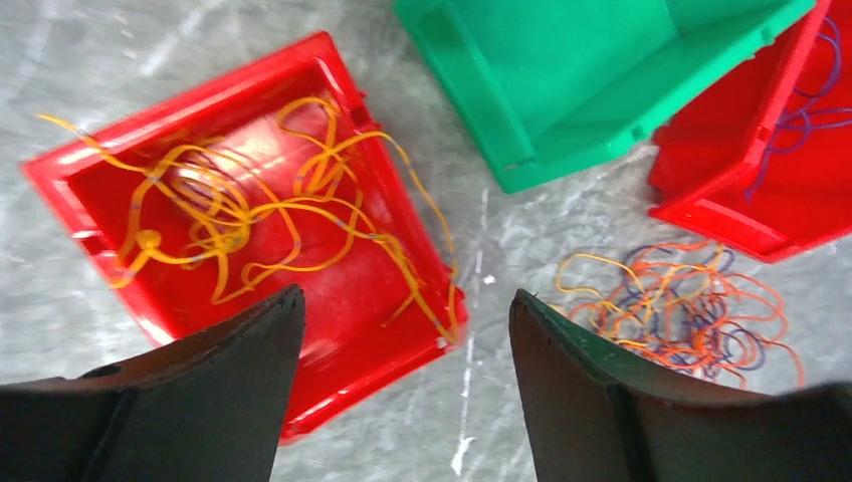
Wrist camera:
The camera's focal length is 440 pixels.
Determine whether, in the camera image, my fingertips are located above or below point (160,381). In the camera image, the fingertips are above point (160,381).
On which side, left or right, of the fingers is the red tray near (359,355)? Looks like left.
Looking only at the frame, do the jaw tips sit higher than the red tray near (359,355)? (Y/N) Y.
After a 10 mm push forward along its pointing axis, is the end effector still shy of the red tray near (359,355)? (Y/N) Y
